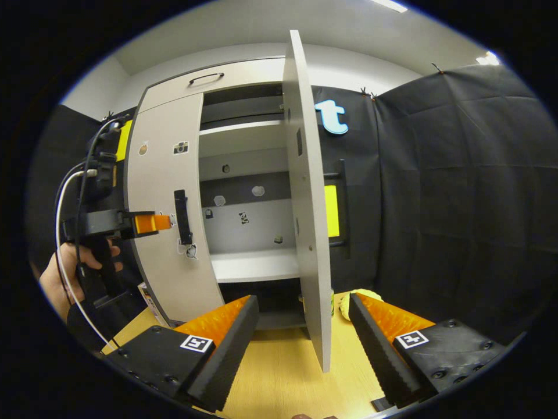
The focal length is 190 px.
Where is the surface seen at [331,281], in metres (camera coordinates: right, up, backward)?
(0.321, -0.516, -1.049)

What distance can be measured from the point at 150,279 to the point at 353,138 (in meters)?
1.31

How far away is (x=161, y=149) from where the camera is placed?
1.234ft

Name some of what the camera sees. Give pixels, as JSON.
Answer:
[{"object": "wooden worktop", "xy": [282, 378]}]

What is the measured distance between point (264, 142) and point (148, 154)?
1.342 feet

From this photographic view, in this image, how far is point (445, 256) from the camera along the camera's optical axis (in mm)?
633

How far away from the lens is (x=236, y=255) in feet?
2.31

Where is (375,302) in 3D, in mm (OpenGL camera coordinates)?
(69, -78, -107)

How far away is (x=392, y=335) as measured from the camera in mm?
63

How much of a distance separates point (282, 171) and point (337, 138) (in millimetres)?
563

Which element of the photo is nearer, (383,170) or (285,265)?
(285,265)

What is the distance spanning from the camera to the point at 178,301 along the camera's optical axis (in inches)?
17.83

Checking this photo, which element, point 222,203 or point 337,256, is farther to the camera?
point 337,256

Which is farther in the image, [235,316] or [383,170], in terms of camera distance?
[383,170]

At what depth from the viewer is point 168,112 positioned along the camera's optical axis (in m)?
0.37

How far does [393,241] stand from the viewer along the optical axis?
0.99 m

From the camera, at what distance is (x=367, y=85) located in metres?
1.08

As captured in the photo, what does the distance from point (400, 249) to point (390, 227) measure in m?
0.17
